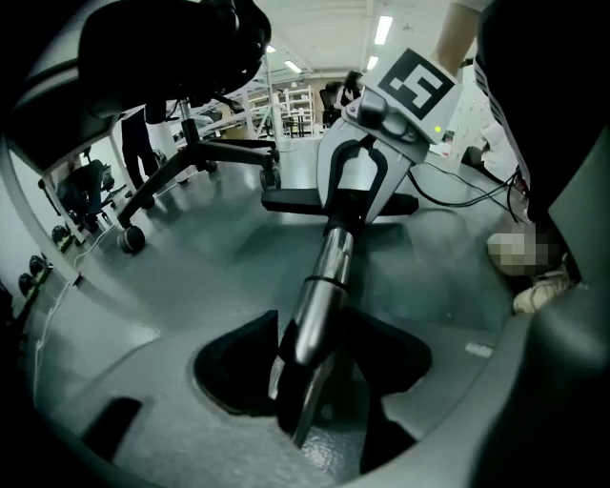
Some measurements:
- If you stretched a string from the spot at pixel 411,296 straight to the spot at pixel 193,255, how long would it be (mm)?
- 359 millimetres.
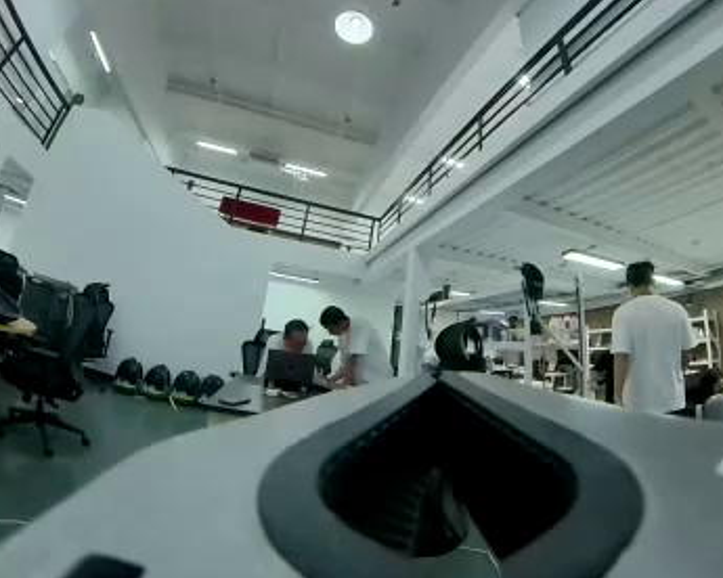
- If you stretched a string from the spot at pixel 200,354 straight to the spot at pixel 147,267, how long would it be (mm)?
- 1246 millimetres.
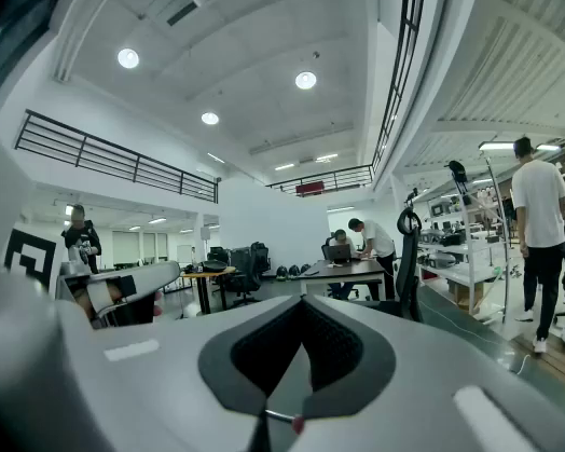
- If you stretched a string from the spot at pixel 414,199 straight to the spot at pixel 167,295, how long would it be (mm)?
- 5652 millimetres.
